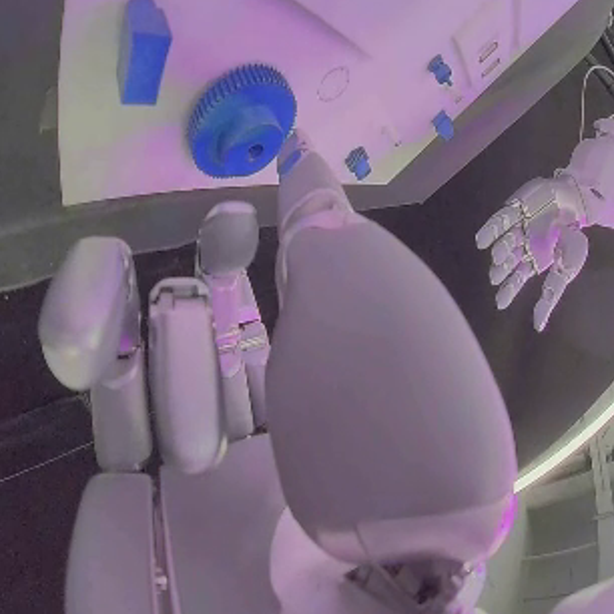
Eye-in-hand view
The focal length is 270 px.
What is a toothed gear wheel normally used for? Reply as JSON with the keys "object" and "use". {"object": "gear wheel", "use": "transmitting rotation and torque between machine parts"}
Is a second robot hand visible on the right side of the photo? Yes, a second robot hand is visible on the right.
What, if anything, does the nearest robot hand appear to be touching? Its thumb appears to be touching or almost touching the edge of the large blue gear.
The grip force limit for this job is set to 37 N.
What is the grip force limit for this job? The grip force limit is 37 N.
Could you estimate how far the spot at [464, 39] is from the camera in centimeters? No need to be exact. 15 centimetres
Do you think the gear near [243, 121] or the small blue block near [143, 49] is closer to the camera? The small blue block
